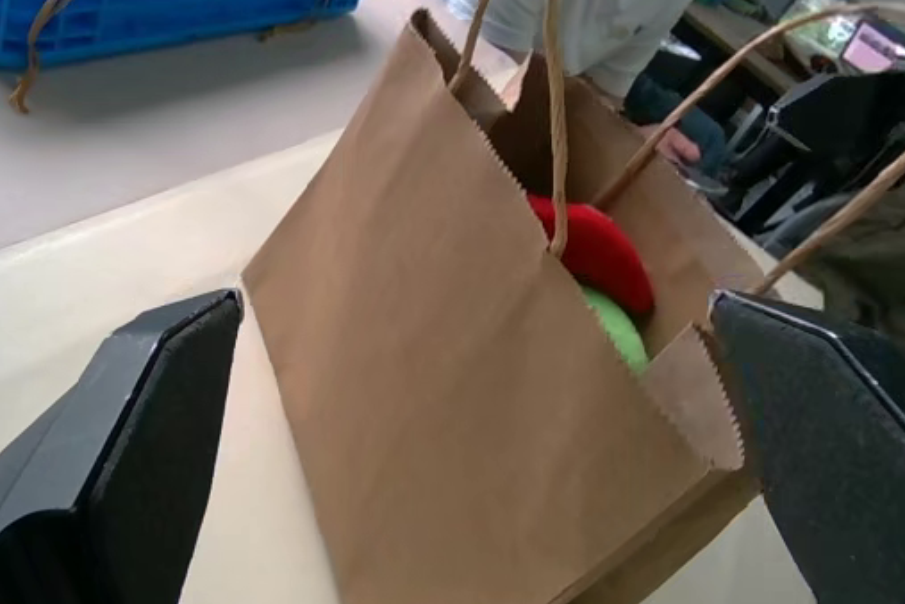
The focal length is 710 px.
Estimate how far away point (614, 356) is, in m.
0.163
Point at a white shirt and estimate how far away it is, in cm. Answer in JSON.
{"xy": [625, 0], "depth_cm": 93.0}
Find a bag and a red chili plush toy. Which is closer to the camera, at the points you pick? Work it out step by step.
Bag: at (511, 486), depth ≈ 18.6 cm
Red chili plush toy: at (602, 258), depth ≈ 24.7 cm
Comparison: 18.6 < 24.7
Closer to the camera: bag
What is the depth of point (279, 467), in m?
0.277
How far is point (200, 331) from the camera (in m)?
0.085
